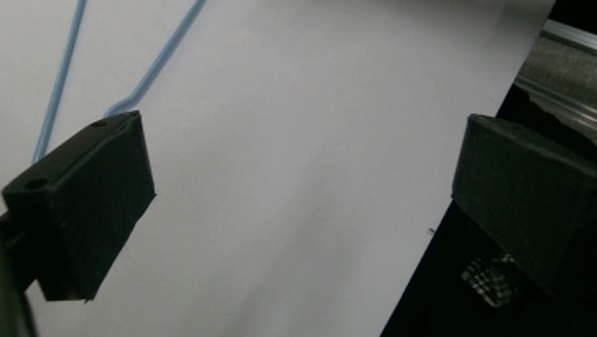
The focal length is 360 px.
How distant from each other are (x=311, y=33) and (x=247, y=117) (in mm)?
94

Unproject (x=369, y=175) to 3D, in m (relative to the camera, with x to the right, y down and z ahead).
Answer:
(0.039, 0.004, 0.202)

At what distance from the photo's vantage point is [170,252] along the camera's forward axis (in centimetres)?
16.9

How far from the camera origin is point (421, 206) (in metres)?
0.193

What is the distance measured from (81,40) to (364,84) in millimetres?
203

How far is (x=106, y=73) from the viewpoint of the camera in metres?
0.231

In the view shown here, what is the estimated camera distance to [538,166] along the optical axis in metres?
0.072

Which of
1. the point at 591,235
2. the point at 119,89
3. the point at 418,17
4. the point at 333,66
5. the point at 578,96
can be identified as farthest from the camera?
the point at 578,96

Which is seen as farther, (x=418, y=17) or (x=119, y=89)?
(x=418, y=17)

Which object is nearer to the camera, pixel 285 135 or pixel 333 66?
pixel 285 135

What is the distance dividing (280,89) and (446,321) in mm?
159

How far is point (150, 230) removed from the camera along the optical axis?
17.3cm

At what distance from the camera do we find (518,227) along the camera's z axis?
78mm

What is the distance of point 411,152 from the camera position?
0.212m

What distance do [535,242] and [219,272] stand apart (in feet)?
0.424

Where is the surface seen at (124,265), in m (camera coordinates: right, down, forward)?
(-0.082, 0.045, 0.163)

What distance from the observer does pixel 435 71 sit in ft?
0.828

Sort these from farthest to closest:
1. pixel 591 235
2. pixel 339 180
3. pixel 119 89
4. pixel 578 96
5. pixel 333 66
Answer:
pixel 578 96 > pixel 333 66 > pixel 119 89 > pixel 339 180 > pixel 591 235

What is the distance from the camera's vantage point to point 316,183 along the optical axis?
0.196 meters

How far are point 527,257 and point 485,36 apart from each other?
254 mm

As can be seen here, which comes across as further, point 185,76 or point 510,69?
point 510,69

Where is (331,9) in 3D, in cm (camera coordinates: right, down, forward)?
(2.6, -12.8, 28.5)

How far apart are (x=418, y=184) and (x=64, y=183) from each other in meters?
0.175
